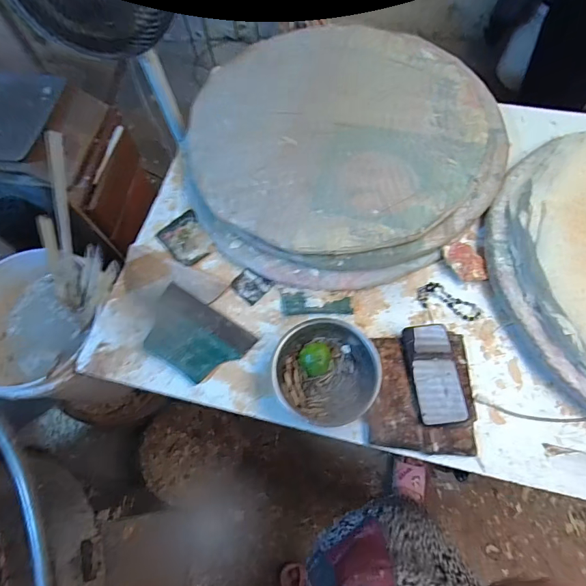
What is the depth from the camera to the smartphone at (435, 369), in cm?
63.9
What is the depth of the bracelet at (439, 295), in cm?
70.6
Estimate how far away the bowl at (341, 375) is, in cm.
63.1
